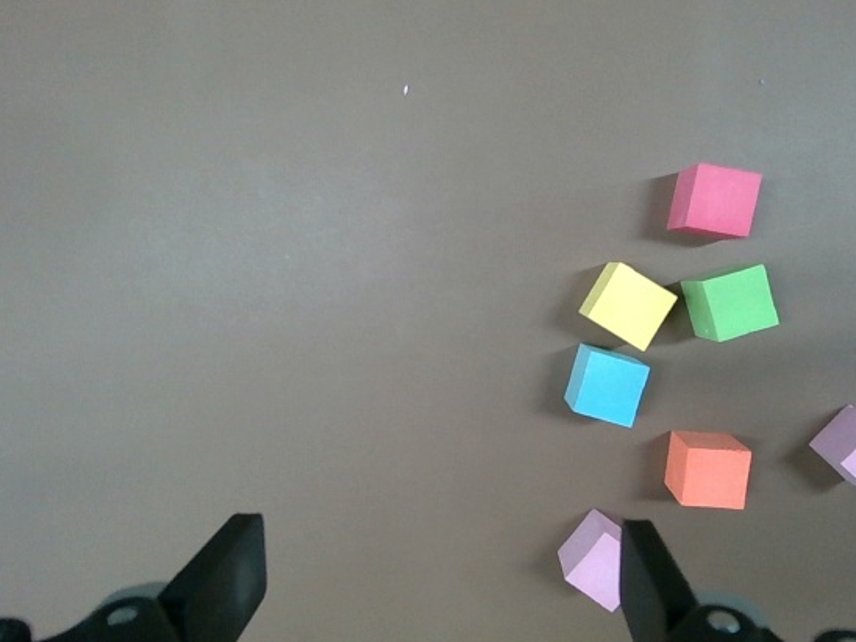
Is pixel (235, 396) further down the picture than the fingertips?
No.
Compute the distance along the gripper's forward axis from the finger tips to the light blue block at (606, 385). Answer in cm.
The light blue block at (606, 385): 40.9 cm.
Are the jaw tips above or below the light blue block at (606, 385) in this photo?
The jaw tips appear below the light blue block at (606, 385) in the photo.
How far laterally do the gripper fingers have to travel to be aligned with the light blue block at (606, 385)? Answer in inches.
I'd say 5.1 in to the right.
